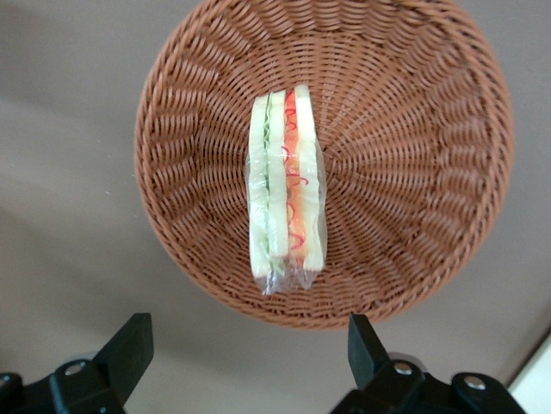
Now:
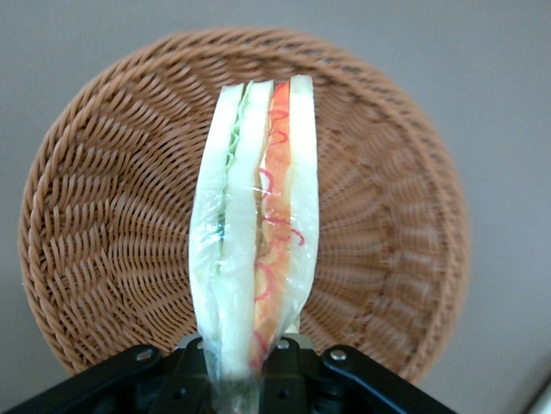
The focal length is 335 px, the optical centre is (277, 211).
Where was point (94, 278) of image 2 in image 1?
[191, 200]
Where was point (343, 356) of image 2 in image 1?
on the gripper
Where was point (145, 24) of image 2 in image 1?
out of view
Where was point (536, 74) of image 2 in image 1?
out of view
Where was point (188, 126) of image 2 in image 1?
[250, 61]
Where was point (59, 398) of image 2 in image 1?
on the gripper
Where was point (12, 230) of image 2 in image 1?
[122, 173]
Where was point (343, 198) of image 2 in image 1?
[392, 105]
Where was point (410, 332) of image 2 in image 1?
[462, 216]
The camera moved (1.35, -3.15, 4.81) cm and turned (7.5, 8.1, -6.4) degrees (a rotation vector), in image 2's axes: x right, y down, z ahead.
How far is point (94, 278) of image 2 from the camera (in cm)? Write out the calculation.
Same point in image 1: (191, 200)
Lens distortion: small
Corrected for the turn = (191, 200) rotated by (-7.5, -8.1, 6.4) degrees = (137, 232)
Shift in y = 232 - 278 = -46 px
Pixels from centre = 232 - 211 = 21 px
Depth = (focal length * move down - pixels from centre * move ahead) / shift = (335 * (-3.15) - 21 * 4.81) / (-46) = (-1055.25 - 101.01) / (-46) = -1156.26 / (-46) = 25.1 cm
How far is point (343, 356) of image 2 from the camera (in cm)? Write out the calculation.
Same point in image 1: it moves with the camera, so can't triangulate
Depth by eye: about 10.7 cm
